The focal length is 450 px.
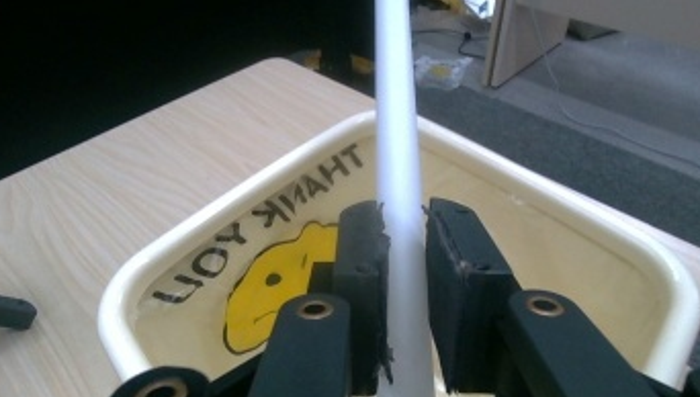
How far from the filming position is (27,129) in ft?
2.724

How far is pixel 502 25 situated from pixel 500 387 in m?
1.669

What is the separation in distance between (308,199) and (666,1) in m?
1.449

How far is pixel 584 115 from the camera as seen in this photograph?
60.52 inches

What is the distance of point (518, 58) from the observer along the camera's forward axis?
5.593 feet

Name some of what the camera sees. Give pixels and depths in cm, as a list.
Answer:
- white straw (398, 113): 11.8 cm
- cream tub (150, 283): 16.3 cm

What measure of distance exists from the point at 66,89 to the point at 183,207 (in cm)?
64.2

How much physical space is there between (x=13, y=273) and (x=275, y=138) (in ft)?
0.813

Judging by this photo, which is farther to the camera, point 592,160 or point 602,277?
point 592,160

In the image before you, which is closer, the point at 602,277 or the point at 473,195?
the point at 602,277

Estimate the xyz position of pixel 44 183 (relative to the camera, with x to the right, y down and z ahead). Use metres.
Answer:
(-0.290, -0.014, 0.427)

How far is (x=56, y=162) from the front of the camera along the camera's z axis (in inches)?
17.67

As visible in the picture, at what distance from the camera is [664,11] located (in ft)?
4.019

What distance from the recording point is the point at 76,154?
45.8 cm

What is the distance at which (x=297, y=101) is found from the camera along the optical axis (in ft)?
1.666

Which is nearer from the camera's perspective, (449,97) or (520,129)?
(520,129)

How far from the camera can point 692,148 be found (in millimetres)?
1386

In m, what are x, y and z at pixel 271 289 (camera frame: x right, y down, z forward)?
(-0.040, 0.046, 0.226)
